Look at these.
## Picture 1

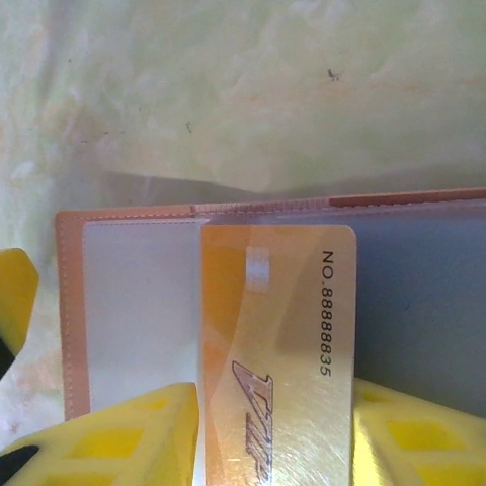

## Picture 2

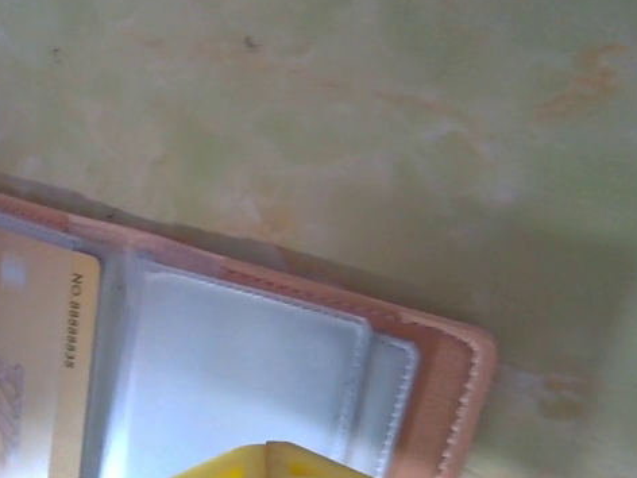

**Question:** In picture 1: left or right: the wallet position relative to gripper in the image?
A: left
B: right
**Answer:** B

